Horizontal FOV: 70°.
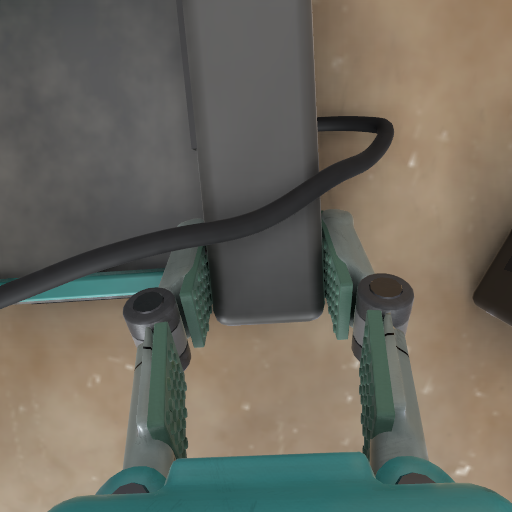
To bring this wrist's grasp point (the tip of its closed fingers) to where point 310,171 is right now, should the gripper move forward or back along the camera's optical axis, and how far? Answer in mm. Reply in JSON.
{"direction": "back", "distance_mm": 20}

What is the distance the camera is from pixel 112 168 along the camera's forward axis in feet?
0.533

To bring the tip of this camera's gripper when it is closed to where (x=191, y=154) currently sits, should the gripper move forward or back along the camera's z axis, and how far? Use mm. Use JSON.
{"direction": "forward", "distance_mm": 24}

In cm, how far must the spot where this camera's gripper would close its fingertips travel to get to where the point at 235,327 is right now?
8.1

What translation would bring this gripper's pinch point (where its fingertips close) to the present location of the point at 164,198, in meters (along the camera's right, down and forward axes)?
(-0.045, -0.028, 0.028)

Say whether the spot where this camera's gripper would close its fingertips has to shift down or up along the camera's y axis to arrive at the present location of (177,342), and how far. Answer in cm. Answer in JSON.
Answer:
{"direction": "down", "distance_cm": 2.3}

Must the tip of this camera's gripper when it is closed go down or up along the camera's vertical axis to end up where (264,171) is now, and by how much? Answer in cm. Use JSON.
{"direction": "up", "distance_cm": 2.9}

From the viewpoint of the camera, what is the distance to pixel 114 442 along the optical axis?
0.223 metres

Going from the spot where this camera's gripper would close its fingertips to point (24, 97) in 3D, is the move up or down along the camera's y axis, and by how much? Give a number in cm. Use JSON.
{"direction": "up", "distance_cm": 7.0}

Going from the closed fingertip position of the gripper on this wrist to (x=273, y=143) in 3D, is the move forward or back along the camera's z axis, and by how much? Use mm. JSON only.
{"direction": "back", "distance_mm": 22}

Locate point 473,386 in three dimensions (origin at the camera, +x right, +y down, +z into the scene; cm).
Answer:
(12.3, 7.4, 20.7)

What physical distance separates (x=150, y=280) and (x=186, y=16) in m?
0.100

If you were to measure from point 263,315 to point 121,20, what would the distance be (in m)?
0.133

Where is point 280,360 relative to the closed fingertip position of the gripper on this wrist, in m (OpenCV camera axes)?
(0.010, 0.058, 0.073)

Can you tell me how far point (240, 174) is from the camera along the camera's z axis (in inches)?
4.59

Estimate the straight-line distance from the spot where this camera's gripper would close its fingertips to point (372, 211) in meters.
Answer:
0.083

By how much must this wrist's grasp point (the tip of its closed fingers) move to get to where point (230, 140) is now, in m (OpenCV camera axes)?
(-0.012, -0.038, -0.022)

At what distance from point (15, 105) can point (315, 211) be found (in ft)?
0.457

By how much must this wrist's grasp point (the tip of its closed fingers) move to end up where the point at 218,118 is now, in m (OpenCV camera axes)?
(-0.015, -0.045, -0.023)

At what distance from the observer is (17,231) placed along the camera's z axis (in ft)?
0.556
